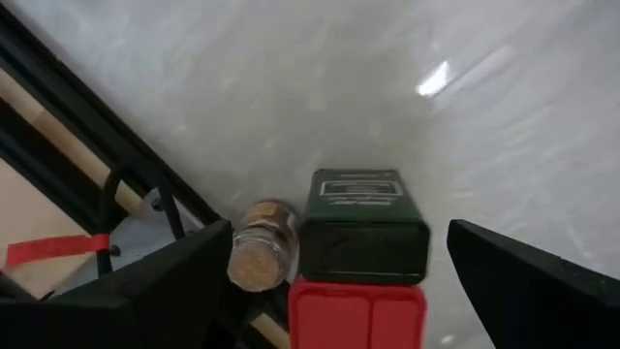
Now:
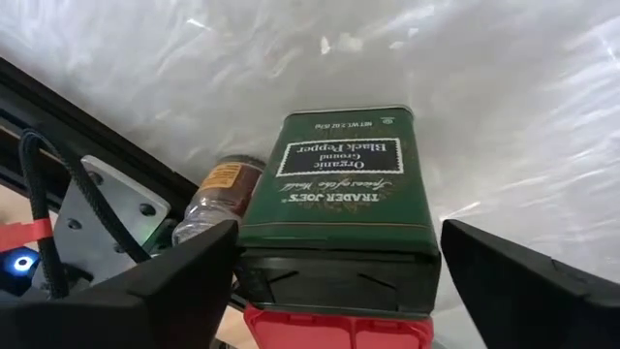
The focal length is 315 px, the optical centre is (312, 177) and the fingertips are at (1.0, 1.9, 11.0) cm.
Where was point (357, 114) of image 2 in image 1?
[366, 171]
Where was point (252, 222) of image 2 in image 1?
[313, 212]
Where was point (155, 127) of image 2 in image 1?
[211, 174]
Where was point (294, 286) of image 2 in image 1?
[340, 251]
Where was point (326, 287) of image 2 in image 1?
[361, 251]
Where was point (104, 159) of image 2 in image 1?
[171, 192]
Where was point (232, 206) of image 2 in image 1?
[275, 228]
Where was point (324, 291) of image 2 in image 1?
[359, 256]
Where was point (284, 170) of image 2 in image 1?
[325, 192]
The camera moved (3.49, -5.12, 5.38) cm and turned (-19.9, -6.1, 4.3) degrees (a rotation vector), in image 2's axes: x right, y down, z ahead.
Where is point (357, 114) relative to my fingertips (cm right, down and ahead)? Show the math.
In image 1: (366, 171)
Lens distortion: small
Corrected for the turn = (366, 171) rotated by (19.9, 6.1, -4.3) degrees = (402, 48)
Disparity in y = 48 - 114 = -66 px
Pixels from centre = 48 - 177 = -129 px
Depth = (focal length * move down - pixels from centre * move ahead) / disparity = (315 * (-5.12) - (-129) * 5.38) / (-66) = (-1612.8 - (-694.02)) / (-66) = -918.78 / (-66) = 13.9 cm
Right of the camera = (x - centre x) * depth / focal length = (357 - 312) * 13.9 / 315 = 2.0 cm
Down from the camera = (y - centre y) * depth / focal length = (114 - 177) * 13.9 / 315 = -2.8 cm
Offset = (right, down, depth) - fingertips = (2.0, -2.8, 13.9) - (1.0, 1.9, 11.0) = (1.0, -4.7, 2.9) cm
Would the fingertips close on that exact spot? no
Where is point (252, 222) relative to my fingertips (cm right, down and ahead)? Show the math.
In image 1: (313, 212)
Lens distortion: small
Corrected for the turn = (313, 212) rotated by (19.9, 6.1, -4.3) degrees = (346, 99)
Disparity in y = 99 - 222 = -123 px
Pixels from centre = 99 - 177 = -78 px
Depth = (focal length * move down - pixels from centre * move ahead) / disparity = (315 * (-5.12) - (-78) * 5.38) / (-123) = (-1612.8 - (-419.64)) / (-123) = -1193.16 / (-123) = 9.7 cm
Right of the camera = (x - centre x) * depth / focal length = (252 - 312) * 9.7 / 315 = -1.8 cm
Down from the camera = (y - centre y) * depth / focal length = (222 - 177) * 9.7 / 315 = 1.4 cm
Offset = (right, down, depth) - fingertips = (-1.8, 1.4, 9.7) - (1.0, 1.9, 11.0) = (-2.8, -0.5, -1.3) cm
Would the fingertips close on that exact spot? maybe
